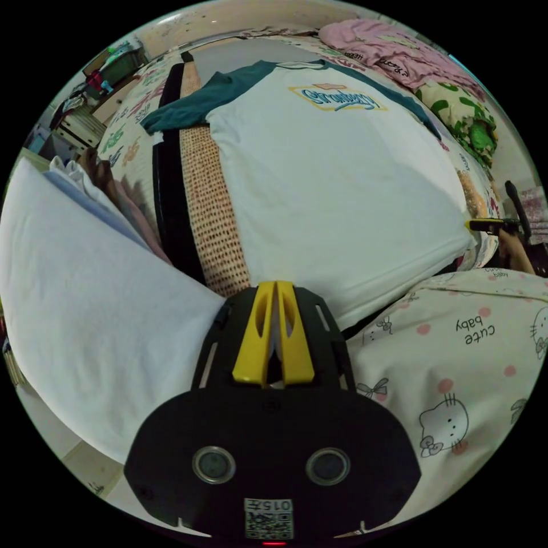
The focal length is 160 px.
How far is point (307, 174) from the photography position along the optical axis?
24.1cm

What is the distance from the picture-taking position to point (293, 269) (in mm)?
244

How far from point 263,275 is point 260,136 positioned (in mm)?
267

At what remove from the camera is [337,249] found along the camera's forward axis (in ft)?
0.803

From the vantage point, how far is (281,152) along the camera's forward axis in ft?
0.777

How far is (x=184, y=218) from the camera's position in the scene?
258mm

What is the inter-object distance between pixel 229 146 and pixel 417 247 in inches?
16.59

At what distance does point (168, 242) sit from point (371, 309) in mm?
395

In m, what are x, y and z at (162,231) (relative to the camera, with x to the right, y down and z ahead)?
(-0.221, -0.093, 0.259)

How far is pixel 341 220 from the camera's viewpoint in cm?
24.5

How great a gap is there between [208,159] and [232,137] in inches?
2.60

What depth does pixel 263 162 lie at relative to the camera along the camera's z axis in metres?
0.236

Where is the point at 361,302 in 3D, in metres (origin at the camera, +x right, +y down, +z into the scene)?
(0.147, 0.040, 0.250)

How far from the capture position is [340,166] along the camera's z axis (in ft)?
0.807

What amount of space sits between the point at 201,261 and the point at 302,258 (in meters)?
0.169

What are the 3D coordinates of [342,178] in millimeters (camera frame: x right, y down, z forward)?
(121, -184, 246)

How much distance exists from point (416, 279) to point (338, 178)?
251mm

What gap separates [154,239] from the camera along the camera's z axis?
263 millimetres
